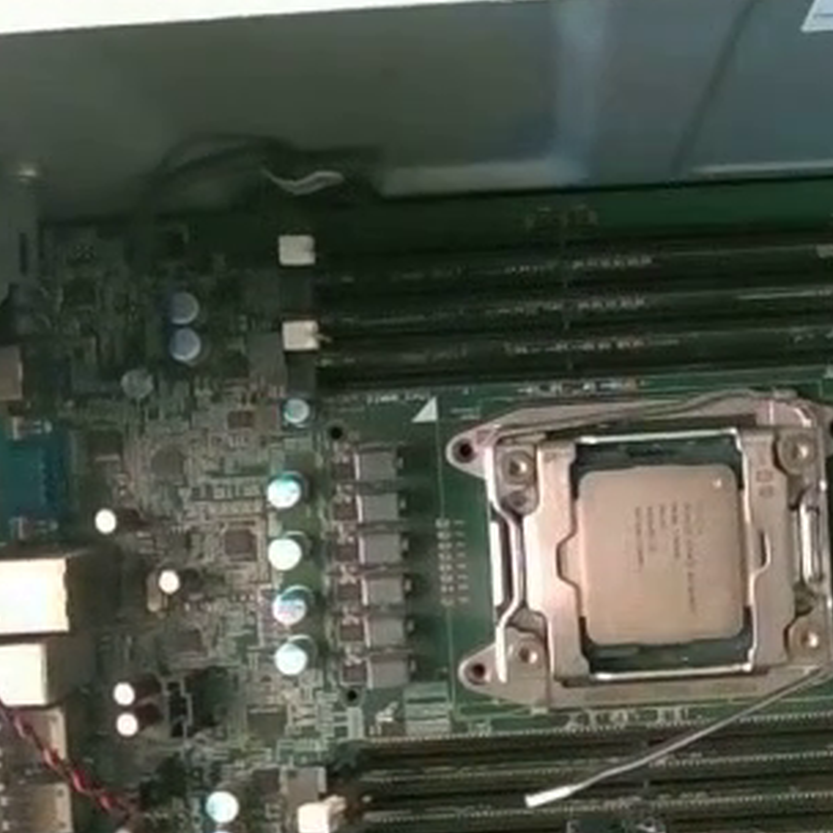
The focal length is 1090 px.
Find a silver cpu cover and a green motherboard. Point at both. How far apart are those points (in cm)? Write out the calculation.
Silver cpu cover: pixel (656, 527), depth ~ 26.4 cm
Green motherboard: pixel (327, 412), depth ~ 27.2 cm
Offset across the image ~ 8.6 cm
Depth offset = 27.2 - 26.4 = 0.8 cm
Straight-line distance = sqrt(offset across the image**2 + depth offset**2) = sqrt(8.6**2 + 0.8**2) = 8.6 cm
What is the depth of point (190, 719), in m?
0.260
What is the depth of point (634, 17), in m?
0.166
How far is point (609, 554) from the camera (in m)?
0.265
